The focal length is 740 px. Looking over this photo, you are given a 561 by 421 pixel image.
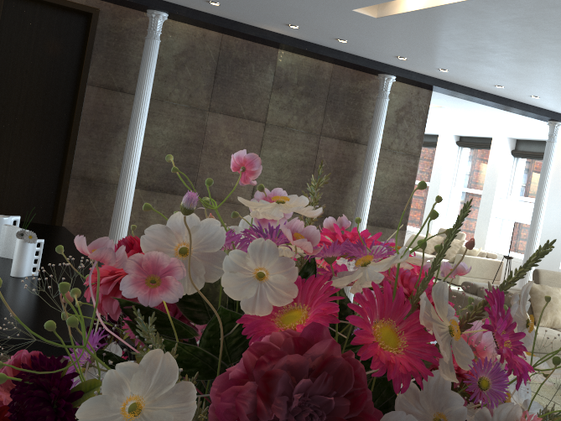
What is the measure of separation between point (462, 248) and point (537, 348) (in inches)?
253

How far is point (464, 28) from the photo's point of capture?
638 cm

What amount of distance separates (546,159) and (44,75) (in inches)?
268

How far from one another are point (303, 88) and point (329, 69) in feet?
1.41

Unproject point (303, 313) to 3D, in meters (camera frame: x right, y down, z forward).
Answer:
(0.02, 0.07, 0.52)

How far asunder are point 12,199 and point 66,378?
8.00 meters

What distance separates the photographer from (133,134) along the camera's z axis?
794 cm

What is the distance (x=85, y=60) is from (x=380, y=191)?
4.00m

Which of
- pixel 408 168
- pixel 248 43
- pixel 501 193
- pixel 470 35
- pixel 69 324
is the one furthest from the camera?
pixel 501 193

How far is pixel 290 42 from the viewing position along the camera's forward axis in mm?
8403

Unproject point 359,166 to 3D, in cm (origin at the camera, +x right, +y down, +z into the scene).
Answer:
(101, -56, 947)

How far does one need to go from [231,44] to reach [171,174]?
1.65 meters

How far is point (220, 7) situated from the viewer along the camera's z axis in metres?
7.53

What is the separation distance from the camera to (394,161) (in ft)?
31.8

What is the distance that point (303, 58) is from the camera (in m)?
8.96

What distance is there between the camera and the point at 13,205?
8.05 m

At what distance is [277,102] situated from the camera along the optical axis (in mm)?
8899

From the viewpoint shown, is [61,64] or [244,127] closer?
[61,64]

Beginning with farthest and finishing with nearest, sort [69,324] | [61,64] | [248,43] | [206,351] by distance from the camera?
[248,43], [61,64], [206,351], [69,324]

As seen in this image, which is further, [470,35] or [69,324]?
[470,35]

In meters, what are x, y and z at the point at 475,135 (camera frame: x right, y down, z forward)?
(4.17, -1.61, 15.69)

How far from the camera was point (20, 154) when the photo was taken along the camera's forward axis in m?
8.01

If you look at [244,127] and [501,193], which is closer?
[244,127]
